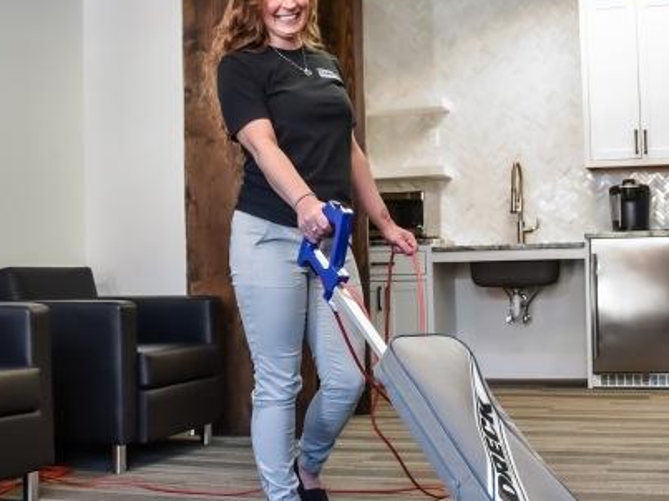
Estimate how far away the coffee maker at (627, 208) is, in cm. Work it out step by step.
Edges: (629, 178), (629, 231)
Actual size ~ 30.4 cm
Apparent size = 231 - 178 = 53 px
Focal length ~ 980 px
Depth = focal length * actual size / apparent size = 980 * 30.4 / 53 = 562.1 cm
